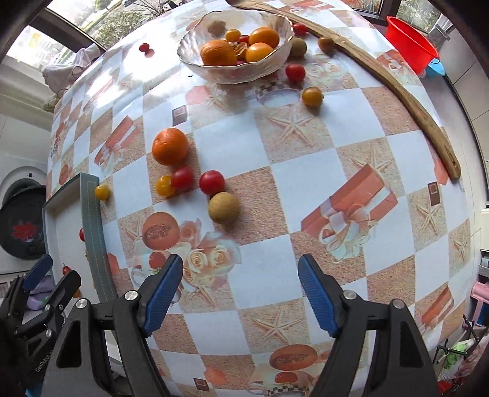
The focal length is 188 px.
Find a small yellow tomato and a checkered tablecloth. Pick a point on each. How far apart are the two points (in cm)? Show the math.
Small yellow tomato: pixel (163, 185), depth ≈ 17.1 cm
Checkered tablecloth: pixel (305, 171), depth ≈ 15.9 cm
Difference across the image ≈ 13.3 cm
Depth difference = 17.1 - 15.9 = 1.2 cm
Total distance = √(difference across the image² + depth difference²) = √(13.3² + 1.2²) = 13.4 cm
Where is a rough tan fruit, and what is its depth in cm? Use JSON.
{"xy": [222, 206], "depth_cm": 15.1}
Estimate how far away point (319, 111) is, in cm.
15.7
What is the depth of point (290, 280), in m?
0.158
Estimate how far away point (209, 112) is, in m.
0.182
